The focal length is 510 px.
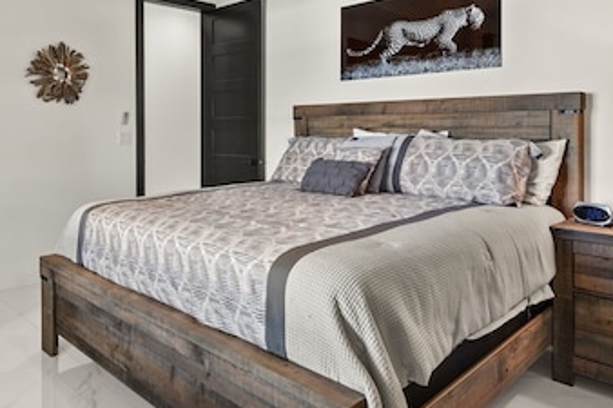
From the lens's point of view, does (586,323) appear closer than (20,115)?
Yes

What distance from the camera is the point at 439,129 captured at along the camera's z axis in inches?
140

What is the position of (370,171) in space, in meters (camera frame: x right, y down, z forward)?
(0.37, -0.21, 3.20)

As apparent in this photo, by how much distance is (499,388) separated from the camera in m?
2.34

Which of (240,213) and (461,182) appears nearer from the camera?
(240,213)

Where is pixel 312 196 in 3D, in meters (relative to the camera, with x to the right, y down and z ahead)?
(0.02, -0.05, 3.07)

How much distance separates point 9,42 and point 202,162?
225 cm

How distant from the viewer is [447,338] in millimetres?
1839

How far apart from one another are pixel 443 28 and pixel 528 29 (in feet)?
1.74

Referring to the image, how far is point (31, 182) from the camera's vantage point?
3.75 m

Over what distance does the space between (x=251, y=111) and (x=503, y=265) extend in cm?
298

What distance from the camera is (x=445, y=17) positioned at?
3.52 metres

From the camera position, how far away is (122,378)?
7.53 ft

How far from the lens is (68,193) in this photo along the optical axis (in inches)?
158

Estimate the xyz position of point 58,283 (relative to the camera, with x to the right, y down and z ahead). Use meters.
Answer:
(-1.29, 0.41, 2.59)

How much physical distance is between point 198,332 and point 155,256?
15.9 inches

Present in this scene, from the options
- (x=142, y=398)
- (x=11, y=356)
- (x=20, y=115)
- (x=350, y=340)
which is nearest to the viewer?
(x=350, y=340)

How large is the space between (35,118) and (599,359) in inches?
150

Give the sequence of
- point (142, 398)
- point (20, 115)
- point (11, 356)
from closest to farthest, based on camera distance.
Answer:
point (142, 398) < point (11, 356) < point (20, 115)

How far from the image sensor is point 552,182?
10.0 ft

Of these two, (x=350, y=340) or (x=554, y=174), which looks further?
(x=554, y=174)

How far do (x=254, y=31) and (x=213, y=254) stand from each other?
3232mm

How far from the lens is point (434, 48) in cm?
361
